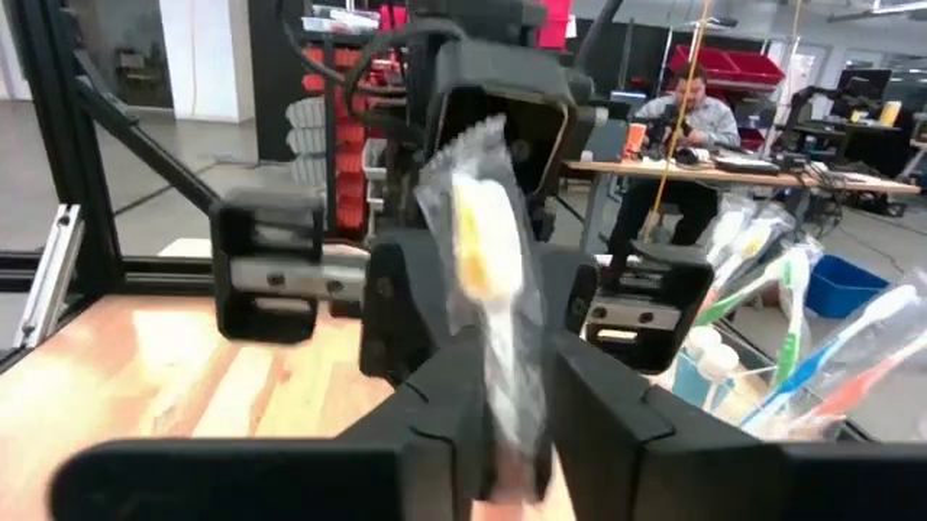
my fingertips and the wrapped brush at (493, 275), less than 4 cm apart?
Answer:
Yes
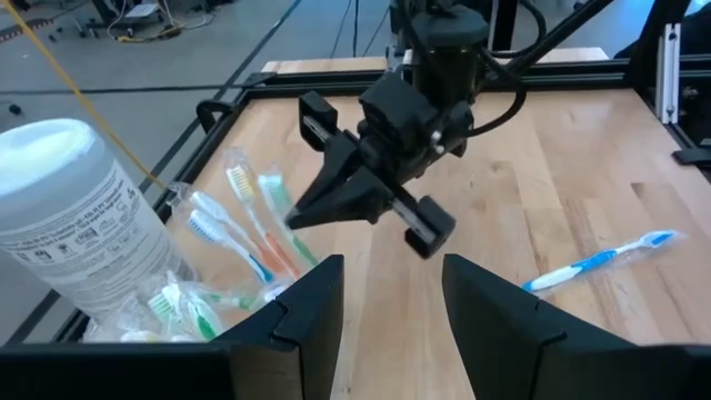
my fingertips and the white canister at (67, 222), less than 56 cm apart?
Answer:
Yes
